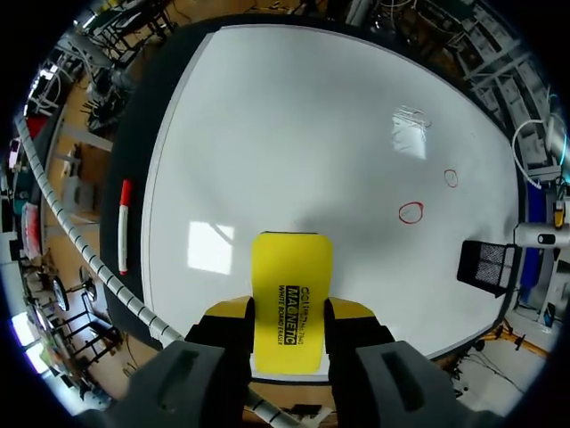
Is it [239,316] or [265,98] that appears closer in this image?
[239,316]

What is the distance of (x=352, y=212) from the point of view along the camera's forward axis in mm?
209

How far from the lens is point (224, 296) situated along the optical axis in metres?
0.205

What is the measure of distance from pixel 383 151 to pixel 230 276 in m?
0.245

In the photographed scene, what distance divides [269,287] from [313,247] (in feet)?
0.111

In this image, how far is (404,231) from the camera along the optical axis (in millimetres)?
211

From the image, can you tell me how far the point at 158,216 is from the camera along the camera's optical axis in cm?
20.0

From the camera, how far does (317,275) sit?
0.333 ft

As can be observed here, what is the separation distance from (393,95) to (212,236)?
32.3 cm

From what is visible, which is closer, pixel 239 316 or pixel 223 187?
pixel 239 316

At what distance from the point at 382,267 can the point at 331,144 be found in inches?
6.45

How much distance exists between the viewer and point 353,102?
0.207 metres

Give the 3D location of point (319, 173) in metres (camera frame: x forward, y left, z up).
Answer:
(0.207, -0.033, 0.051)

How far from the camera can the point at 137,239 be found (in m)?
0.204

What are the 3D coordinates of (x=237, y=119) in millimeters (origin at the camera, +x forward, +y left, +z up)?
(203, 65, 121)

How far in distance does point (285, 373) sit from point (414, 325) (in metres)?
0.243

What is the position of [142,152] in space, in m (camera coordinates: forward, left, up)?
(0.202, 0.217, 0.097)

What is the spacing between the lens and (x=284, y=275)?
0.101 meters

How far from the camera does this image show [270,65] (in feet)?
0.666
